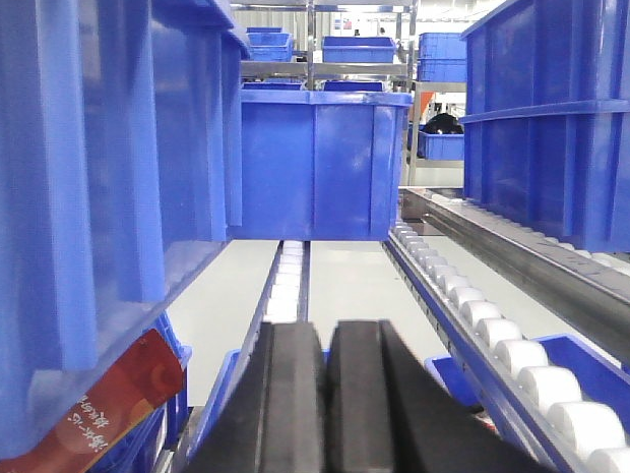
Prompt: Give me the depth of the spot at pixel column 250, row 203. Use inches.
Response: The camera is 23.4 in from the spot at pixel column 250, row 203.

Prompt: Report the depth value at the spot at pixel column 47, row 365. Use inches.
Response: Maybe 6.9 in.

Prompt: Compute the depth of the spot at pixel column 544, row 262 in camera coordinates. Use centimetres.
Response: Approximately 54.1 cm.

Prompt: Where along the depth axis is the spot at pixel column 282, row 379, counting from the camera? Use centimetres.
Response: Roughly 9.1 cm.

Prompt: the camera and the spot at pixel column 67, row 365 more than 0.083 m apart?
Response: Yes.

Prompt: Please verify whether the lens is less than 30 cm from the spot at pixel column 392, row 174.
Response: No.

